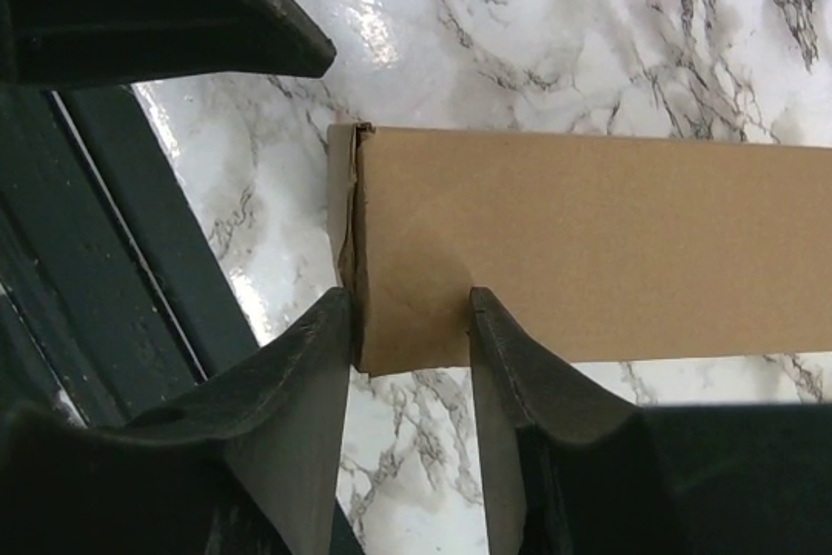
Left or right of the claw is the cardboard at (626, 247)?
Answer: right
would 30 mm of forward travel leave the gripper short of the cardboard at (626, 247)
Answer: no
